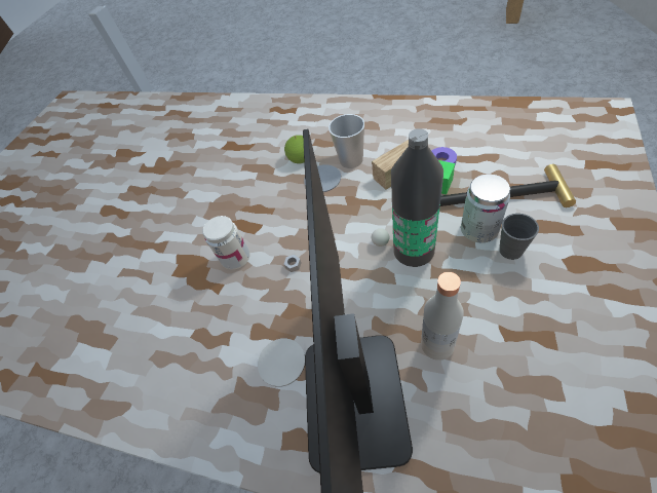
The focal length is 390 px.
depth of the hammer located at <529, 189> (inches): 35
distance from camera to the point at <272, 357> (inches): 30
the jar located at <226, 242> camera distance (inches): 32
